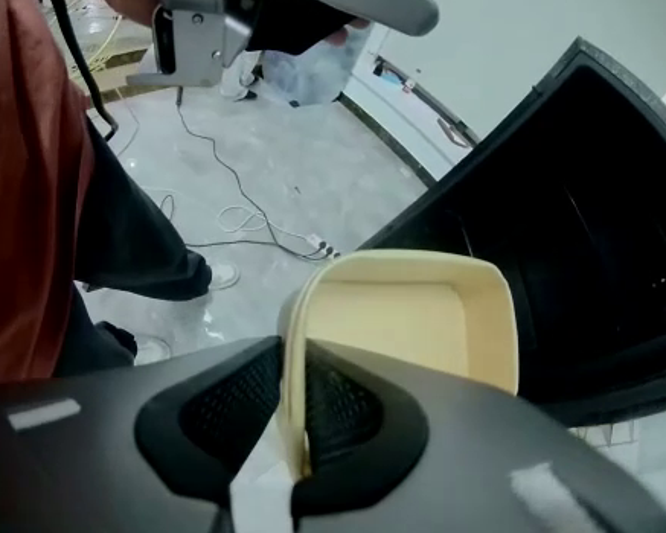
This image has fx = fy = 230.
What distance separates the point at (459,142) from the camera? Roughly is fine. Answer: about 140 centimetres
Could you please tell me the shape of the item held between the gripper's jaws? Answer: Rectangular with rounded corners
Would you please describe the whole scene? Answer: A gripper with black, textured fingertips is holding the edge of a pale yellow open container, with a large black open object to the right. On the left, a person in a reddish top, dark trousers and light shoes stands on a shiny grey floor, with cables and a power strip lying nearby. Part of another grey and black device, with a hand on it, is visible at the top.
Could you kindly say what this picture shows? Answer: It shows a close-up view from a gripper grasping a pale yellow container, with a person standing nearby on a grey floor strewn with cables.
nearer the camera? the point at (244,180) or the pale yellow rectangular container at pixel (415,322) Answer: the pale yellow rectangular container at pixel (415,322)
